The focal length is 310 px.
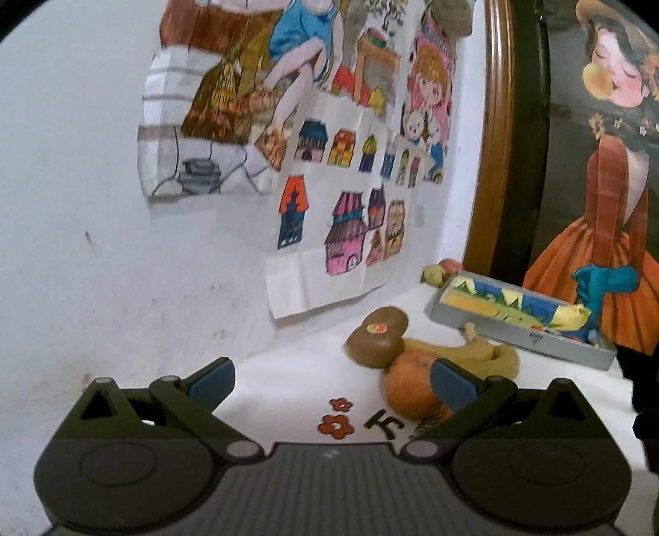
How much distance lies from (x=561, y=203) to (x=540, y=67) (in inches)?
18.20

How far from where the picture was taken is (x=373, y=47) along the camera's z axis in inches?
12.99

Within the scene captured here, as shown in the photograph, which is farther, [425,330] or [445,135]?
[445,135]

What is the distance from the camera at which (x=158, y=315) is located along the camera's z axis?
23.0 cm

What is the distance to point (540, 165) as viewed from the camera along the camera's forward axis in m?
0.725

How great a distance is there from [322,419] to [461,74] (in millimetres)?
831

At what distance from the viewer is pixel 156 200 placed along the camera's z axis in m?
0.200

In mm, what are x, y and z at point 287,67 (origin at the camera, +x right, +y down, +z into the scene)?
(-45, -218, 245)

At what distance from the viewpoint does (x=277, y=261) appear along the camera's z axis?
0.325 m

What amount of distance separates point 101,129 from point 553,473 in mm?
270

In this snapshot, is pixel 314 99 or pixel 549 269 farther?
pixel 549 269

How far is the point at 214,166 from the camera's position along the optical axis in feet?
0.763

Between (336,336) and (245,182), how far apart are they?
231mm

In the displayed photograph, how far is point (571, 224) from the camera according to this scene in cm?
70.8

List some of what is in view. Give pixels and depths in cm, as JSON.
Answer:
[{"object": "white mat", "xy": [280, 388], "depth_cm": 28.8}, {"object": "tray", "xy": [536, 344], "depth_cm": 40.6}, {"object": "orange-red round fruit", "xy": [408, 388], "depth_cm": 25.7}]

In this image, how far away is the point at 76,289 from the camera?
165 millimetres

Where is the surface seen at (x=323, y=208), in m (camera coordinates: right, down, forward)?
(-0.011, -0.094, 0.358)

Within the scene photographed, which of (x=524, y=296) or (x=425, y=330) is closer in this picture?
(x=425, y=330)
